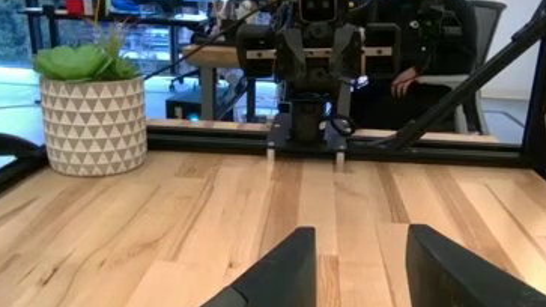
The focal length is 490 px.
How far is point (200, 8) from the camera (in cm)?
395.8
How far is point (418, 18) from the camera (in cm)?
207.8
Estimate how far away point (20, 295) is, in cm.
40.0
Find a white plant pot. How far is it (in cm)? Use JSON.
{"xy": [94, 112], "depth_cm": 62.7}
